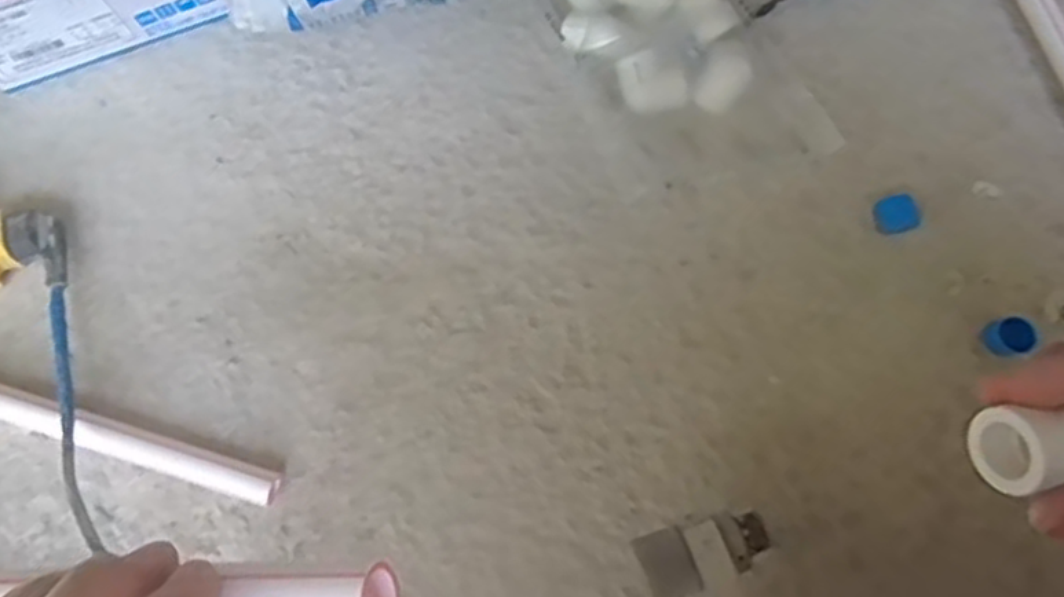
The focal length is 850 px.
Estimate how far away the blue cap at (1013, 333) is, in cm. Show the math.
Endpoints: (980, 336), (1039, 336)
Real span ~ 3.7 cm
Span in pixels = 1039 - 980 = 59 px
Depth = focal length * real span / span in pixels = 850 * 3.7 / 59 = 53.3 cm
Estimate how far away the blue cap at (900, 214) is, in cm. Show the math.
Endpoints: (871, 213), (922, 213)
Real span ~ 3.3 cm
Span in pixels = 922 - 871 = 51 px
Depth = focal length * real span / span in pixels = 850 * 3.3 / 51 = 55.0 cm
